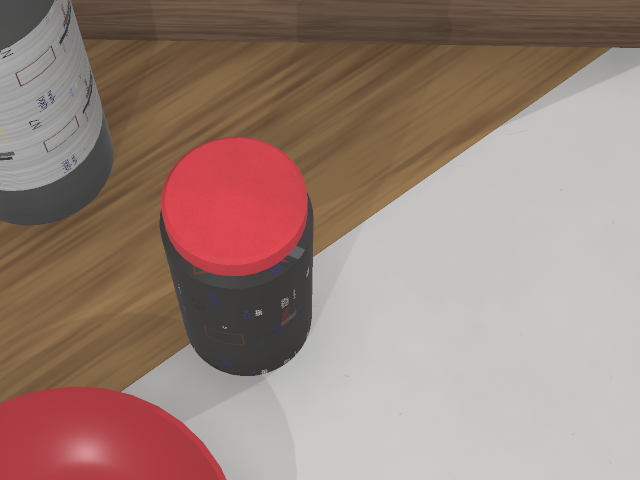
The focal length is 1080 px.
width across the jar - 66 mm.
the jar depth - 448 mm.
